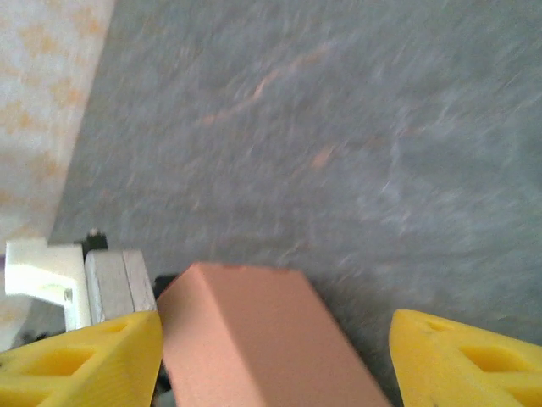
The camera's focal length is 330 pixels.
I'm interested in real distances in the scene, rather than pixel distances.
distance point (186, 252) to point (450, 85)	28.7 centimetres
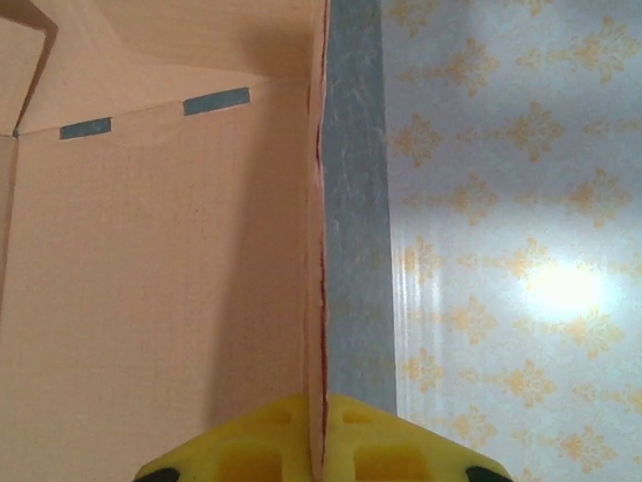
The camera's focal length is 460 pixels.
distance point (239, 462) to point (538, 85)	49.8 centimetres
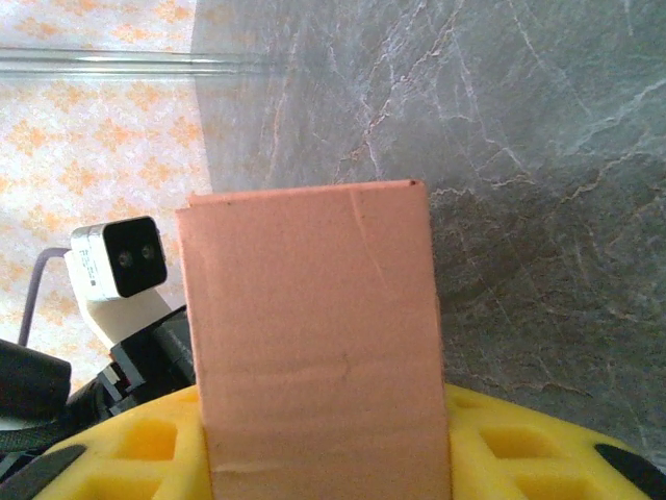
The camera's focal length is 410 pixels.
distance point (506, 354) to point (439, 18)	11.7 centimetres
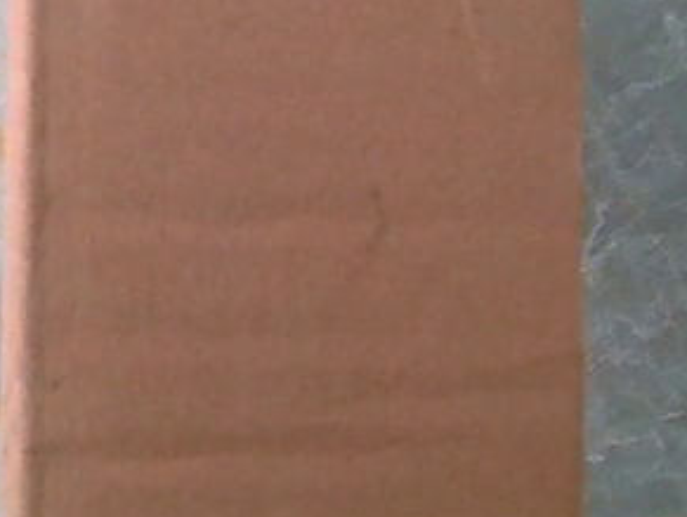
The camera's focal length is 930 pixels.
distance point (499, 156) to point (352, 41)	1.3 centimetres
